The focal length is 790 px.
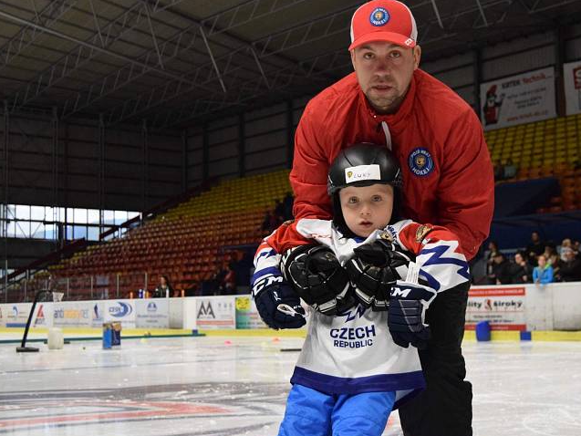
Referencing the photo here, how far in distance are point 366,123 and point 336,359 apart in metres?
0.84

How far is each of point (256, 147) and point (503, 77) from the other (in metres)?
13.8

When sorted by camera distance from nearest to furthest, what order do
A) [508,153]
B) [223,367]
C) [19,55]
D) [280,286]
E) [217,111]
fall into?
[280,286], [223,367], [508,153], [19,55], [217,111]

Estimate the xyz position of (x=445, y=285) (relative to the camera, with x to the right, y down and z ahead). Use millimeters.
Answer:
(473, 204, 2408)

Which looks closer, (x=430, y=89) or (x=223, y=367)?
(x=430, y=89)

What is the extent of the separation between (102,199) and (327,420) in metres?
37.8

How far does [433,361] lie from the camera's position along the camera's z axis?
268 cm

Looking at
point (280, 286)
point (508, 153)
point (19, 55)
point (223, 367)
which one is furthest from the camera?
point (19, 55)

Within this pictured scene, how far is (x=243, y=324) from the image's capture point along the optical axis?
65.8 feet

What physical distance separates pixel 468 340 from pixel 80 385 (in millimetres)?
9686

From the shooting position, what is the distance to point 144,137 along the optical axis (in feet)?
134

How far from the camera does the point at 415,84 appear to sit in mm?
2843

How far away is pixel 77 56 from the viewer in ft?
101

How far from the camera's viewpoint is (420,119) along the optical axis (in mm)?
2770

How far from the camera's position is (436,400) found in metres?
2.66

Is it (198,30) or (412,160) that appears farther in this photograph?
(198,30)

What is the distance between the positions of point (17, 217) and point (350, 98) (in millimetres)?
36351

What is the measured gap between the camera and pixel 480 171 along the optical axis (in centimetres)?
279

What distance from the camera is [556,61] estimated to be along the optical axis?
26.5 m

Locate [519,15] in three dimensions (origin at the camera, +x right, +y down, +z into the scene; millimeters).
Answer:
(7495, -6615, 25873)

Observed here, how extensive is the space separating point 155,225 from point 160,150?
581 centimetres

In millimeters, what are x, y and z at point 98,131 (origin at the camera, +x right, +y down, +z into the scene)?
(-9521, -4265, 39628)
